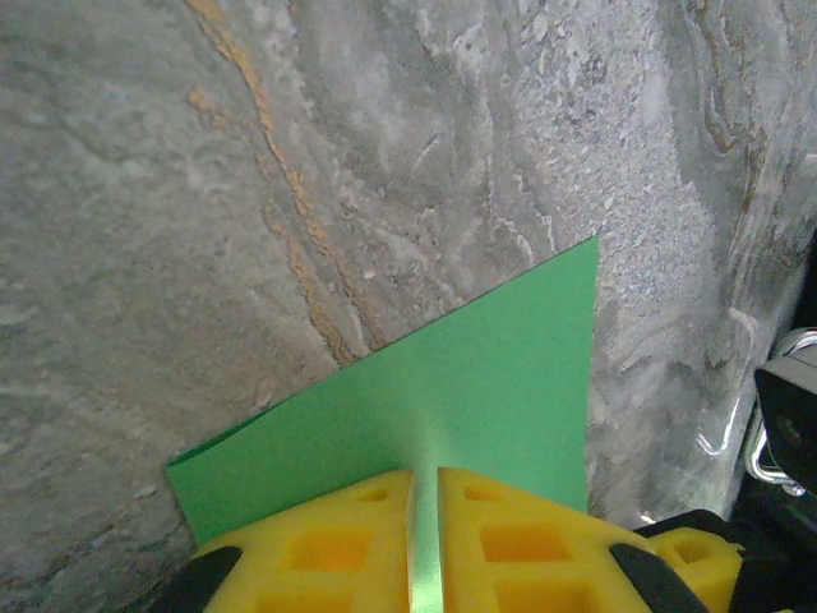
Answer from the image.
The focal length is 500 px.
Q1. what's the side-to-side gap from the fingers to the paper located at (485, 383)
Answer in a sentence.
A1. The off-center distance of the paper located at (485, 383) from the gripper centerline is 0.013 metres to the right.

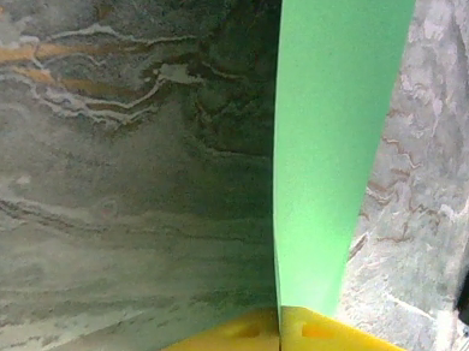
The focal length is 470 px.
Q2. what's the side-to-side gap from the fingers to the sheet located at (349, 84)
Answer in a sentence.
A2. The off-center distance of the sheet located at (349, 84) from the gripper centerline is 0.018 metres to the right.

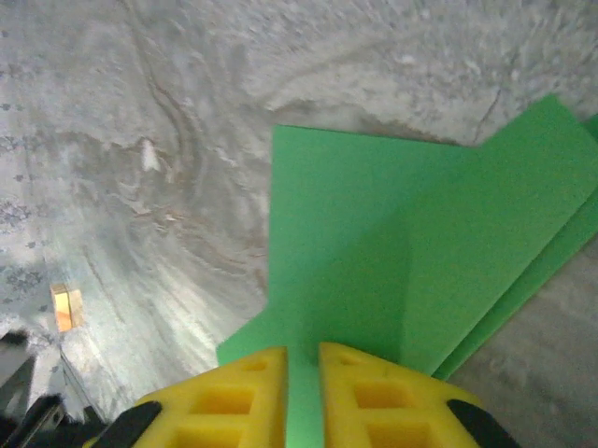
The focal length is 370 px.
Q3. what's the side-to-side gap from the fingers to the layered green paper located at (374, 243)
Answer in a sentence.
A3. The off-center distance of the layered green paper located at (374, 243) from the gripper centerline is 0.018 metres to the right.

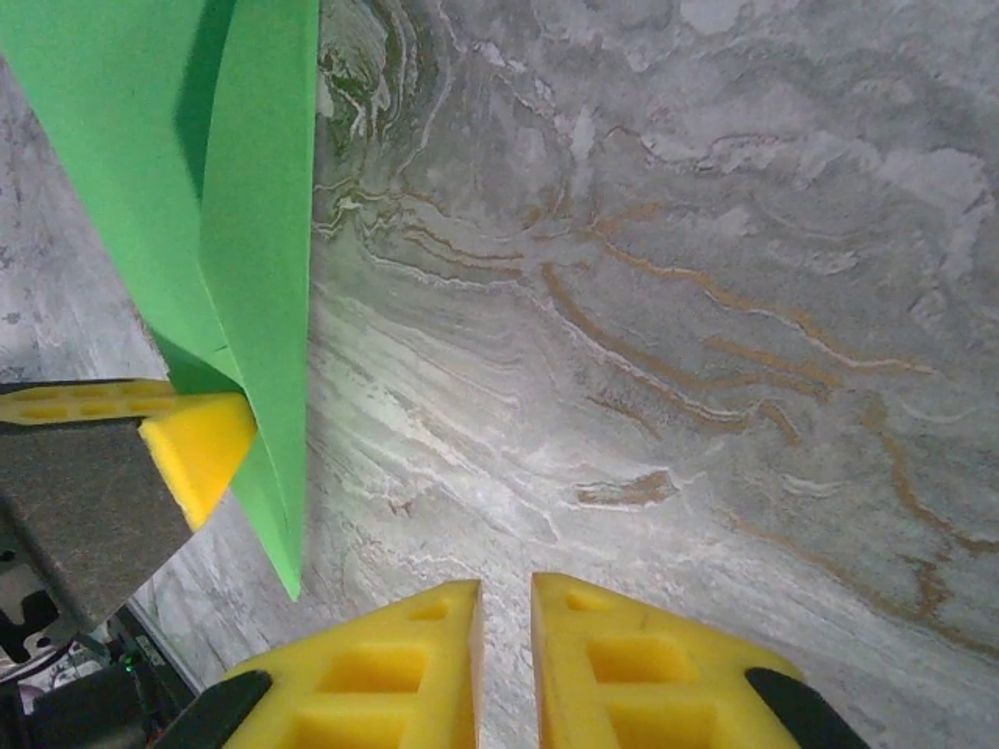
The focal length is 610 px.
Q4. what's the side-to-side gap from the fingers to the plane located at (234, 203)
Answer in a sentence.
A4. The off-center distance of the plane located at (234, 203) from the gripper centerline is 0.080 metres to the left.

